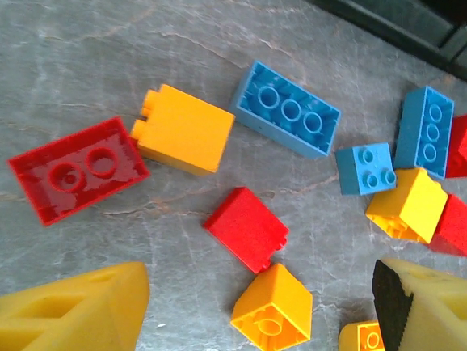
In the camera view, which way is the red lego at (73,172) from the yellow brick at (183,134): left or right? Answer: left
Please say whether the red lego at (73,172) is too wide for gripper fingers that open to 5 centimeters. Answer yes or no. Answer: no
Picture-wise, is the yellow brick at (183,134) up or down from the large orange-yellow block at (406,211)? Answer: up
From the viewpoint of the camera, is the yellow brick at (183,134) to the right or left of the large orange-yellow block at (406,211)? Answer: left
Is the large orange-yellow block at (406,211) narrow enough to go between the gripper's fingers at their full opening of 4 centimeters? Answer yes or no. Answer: no
